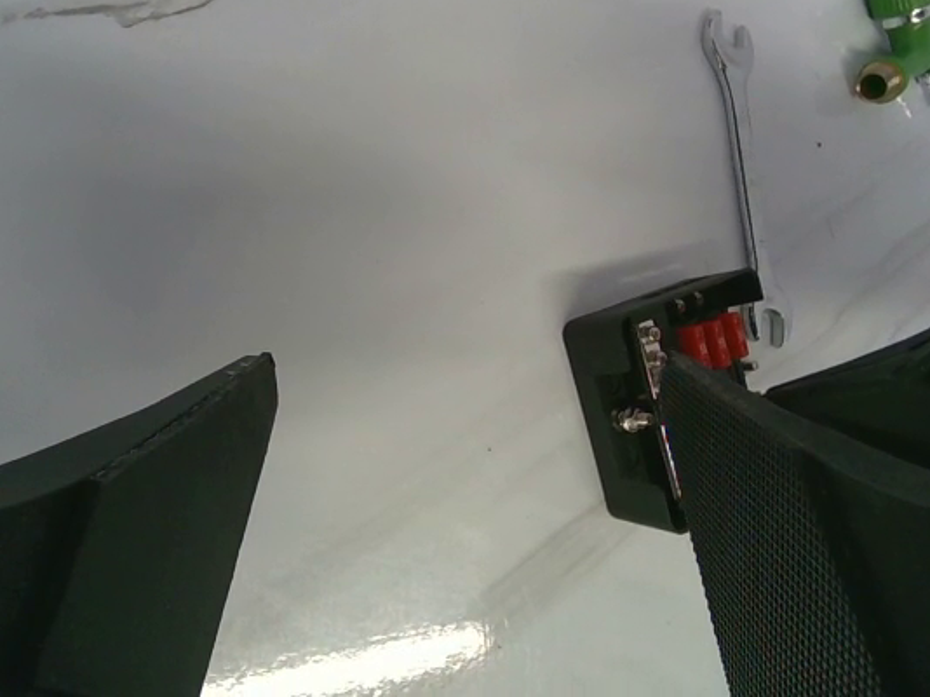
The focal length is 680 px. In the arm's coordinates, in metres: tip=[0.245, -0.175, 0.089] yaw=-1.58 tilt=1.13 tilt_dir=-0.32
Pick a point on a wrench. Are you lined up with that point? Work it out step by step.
Wrench: pixel (767, 318)
Going straight down, the gripper lands at: (308, 372)
Error right in the image ≈ 0.238 m
Error up in the image ≈ 0.030 m
Image right, in the arm's axes = (cos(yaw), sin(yaw)) = (cos(-1.58), sin(-1.58)) = (-0.009, -1.000)
Image up, in the arm's axes = (-sin(yaw), cos(yaw)) = (1.000, -0.009)
Move = error right · image right + error up · image up = 0.238 · (-0.009, -1.000) + 0.030 · (1.000, -0.009) = (0.028, -0.238) m
Target = tip + move = (0.245, -0.175) + (0.028, -0.238) = (0.273, -0.413) m
Length of the move = √(0.028² + (-0.238)²) = 0.240 m
Lined up (within 0.02 m)? 0.240 ≥ 0.02, so no
